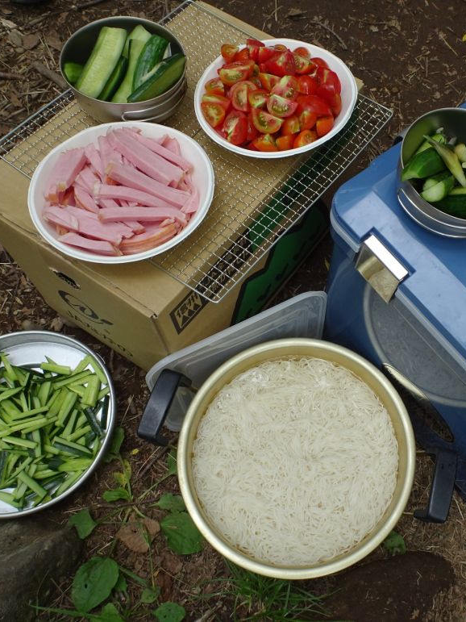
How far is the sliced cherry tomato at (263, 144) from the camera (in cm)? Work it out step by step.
Opposite edges: (249, 144), (276, 144)
True size ≈ 3.1 cm
Size in pixels = 276 − 249 = 27 px
Focal length ≈ 820 px
Distance from the camera = focal length × true size ÷ size in pixels = 820 × 3.1 ÷ 27 = 94.1 cm
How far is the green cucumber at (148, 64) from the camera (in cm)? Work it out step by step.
Opposite edges: (162, 37), (133, 89)
True size ≈ 7.0 cm
Size in pixels = √((162 − 133)² + (89 − 37)²) = 60 px
Distance from the camera = focal length × true size ÷ size in pixels = 820 × 7.0 ÷ 60 = 95.7 cm
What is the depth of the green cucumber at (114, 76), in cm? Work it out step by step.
Opposite edges: (127, 59), (102, 100)
True size ≈ 5.7 cm
Size in pixels = √((127 − 102)² + (100 − 59)²) = 48 px
Distance from the camera = focal length × true size ÷ size in pixels = 820 × 5.7 ÷ 48 = 97.4 cm
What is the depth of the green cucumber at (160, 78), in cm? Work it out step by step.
Opposite edges: (131, 103), (182, 54)
True size ≈ 8.1 cm
Size in pixels = √((182 − 131)² + (103 − 54)²) = 71 px
Distance from the camera = focal length × true size ÷ size in pixels = 820 × 8.1 ÷ 71 = 93.5 cm
